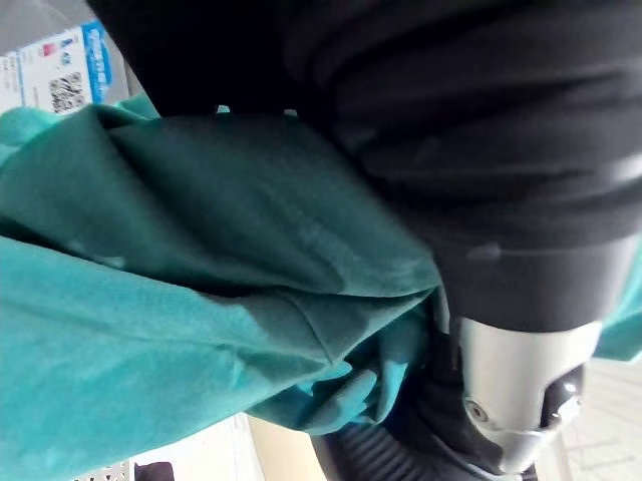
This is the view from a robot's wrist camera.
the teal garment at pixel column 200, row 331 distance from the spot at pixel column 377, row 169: 3 in
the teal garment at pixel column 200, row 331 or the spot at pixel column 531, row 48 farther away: the teal garment at pixel column 200, row 331
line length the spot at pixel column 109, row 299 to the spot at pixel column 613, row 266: 5 in
